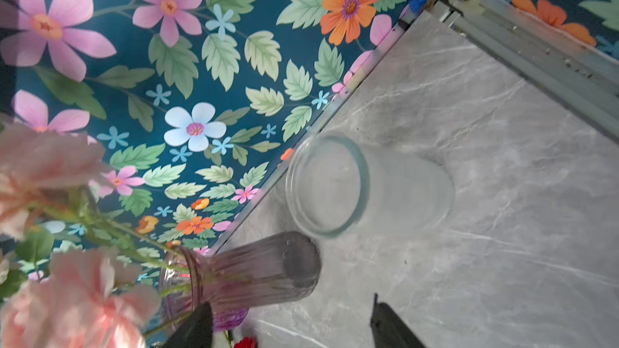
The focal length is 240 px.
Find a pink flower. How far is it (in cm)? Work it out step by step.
Location: (170, 6)
Edge pixels: (134, 12), (200, 3)
Size in the image = √((200 - 134)² + (12 - 3)²) = 67 px
Physical size ≈ 6.4 cm
Depth = focal length · physical size / size in the image = 240 · 6.4 / 67 = 22.9 cm
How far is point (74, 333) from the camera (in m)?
0.12
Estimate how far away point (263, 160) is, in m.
0.48
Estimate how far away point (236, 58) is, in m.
0.31
